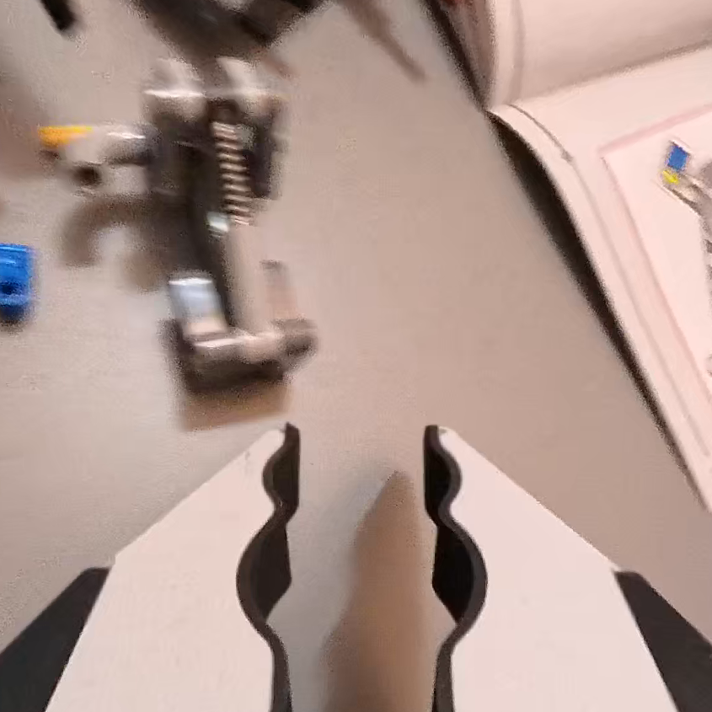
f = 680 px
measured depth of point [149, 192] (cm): 17.0
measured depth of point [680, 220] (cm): 21.5
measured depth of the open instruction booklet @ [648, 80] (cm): 23.5
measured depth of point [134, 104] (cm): 17.9
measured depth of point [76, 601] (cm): 8.3
